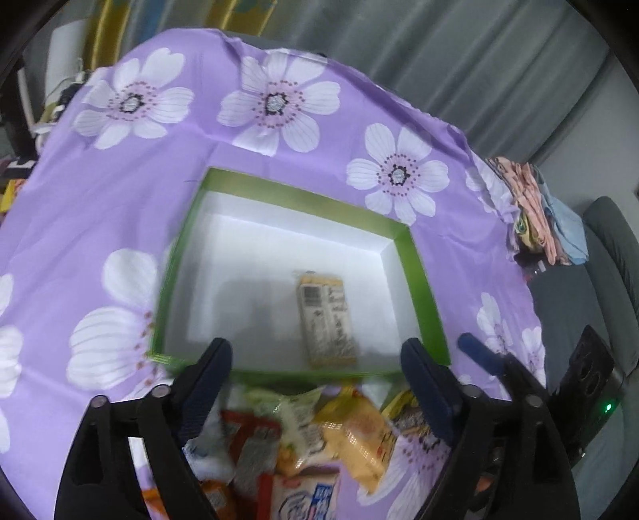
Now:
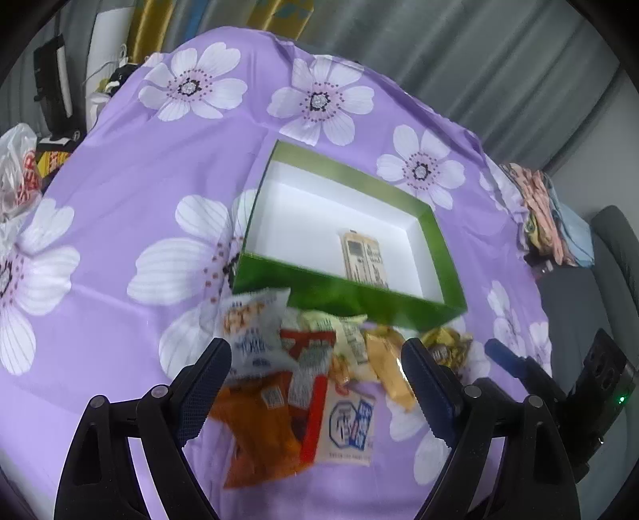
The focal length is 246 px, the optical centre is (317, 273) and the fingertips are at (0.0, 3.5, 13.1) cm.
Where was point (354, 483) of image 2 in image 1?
out of view
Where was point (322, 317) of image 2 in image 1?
[270, 398]
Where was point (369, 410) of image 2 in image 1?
[329, 490]
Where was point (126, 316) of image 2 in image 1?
[70, 403]
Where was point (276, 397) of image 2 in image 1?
[219, 499]
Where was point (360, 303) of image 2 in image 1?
[316, 377]
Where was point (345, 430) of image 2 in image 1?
[300, 516]
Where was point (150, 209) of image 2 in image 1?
[79, 273]
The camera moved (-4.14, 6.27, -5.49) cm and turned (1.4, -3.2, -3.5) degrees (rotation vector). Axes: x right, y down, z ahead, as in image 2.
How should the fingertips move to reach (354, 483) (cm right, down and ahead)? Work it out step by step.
Match in image 1: out of view, so can't triangulate
Estimated depth ~ 16.6 cm
Right of the camera ~ 3.5 cm
Down from the camera ~ 19.7 cm
From the fingertips = (right, down, depth) - fingertips = (3.5, 19.7, 16.6) - (0.0, 3.5, 13.1) = (3.5, 16.2, 3.5) cm
Between the fingers? no
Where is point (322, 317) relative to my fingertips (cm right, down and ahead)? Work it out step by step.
Match in image 1: (270, 398)
Lens distortion: too large to triangulate
Estimated depth ~ 23.7 cm
Right of the camera = (x - centre x) * depth / focal length = (322 - 317) * 23.7 / 246 = 0.5 cm
Down from the camera = (y - centre y) * depth / focal length = (317 - 273) * 23.7 / 246 = 4.2 cm
From the fingertips = (right, down, depth) - fingertips = (0.5, 4.2, 23.7) - (0.0, 3.5, 13.1) = (0.5, 0.7, 10.6) cm
Between the fingers? no
